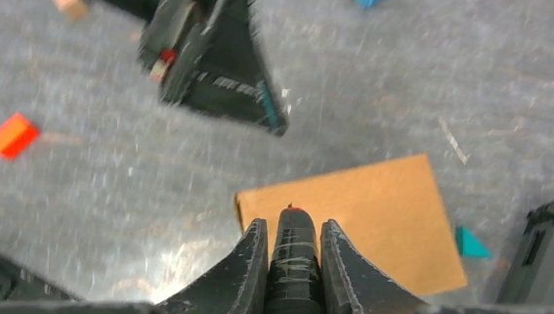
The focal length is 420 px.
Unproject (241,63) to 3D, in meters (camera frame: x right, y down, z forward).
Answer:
(-0.020, -0.054, 0.252)

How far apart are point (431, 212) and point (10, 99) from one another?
1.867 ft

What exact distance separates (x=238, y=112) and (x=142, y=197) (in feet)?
1.052

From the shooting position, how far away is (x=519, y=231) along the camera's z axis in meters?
0.503

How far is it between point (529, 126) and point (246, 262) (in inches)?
22.31

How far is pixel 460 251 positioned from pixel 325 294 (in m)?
0.432

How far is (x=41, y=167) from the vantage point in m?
0.564

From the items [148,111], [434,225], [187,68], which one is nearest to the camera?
[187,68]

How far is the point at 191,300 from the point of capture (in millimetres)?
79

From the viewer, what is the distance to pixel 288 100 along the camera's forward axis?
57.6cm

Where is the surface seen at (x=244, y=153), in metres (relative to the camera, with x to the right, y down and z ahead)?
(-0.041, -0.004, 0.556)

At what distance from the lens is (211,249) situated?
1.698 ft

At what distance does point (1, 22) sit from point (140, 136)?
28.1 cm

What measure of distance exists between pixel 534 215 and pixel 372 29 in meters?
0.327

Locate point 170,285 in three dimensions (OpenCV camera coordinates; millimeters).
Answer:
(-127, 154, 507)

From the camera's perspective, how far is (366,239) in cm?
32.1

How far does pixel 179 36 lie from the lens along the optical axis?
0.244m

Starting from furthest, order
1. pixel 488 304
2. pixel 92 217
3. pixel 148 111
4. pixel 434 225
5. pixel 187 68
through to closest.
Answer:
pixel 148 111, pixel 92 217, pixel 488 304, pixel 434 225, pixel 187 68

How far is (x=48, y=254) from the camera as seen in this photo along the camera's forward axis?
52.7cm

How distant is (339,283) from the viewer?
9.2 cm

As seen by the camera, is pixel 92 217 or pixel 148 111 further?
pixel 148 111

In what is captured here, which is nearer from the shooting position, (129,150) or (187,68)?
(187,68)

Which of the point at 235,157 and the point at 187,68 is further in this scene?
the point at 235,157
